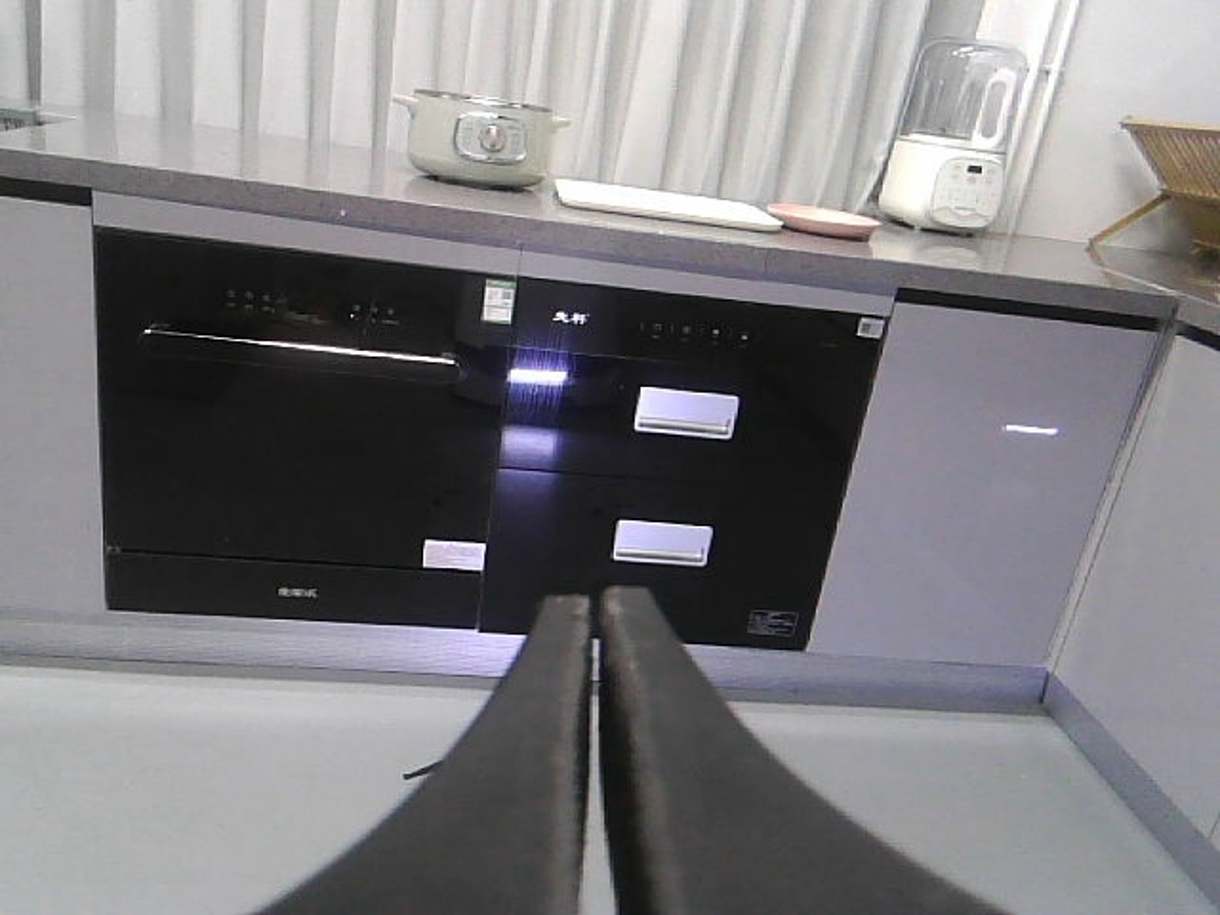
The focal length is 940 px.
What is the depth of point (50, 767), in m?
1.343
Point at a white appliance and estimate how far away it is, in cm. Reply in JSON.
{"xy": [942, 182], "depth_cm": 184.2}
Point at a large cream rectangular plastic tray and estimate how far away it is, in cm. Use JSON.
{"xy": [586, 195], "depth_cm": 158.7}
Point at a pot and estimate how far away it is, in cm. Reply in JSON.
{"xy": [467, 138], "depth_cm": 151.9}
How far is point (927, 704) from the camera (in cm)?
178.8
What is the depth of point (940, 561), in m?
1.668
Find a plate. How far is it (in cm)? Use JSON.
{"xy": [835, 223], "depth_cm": 158.9}
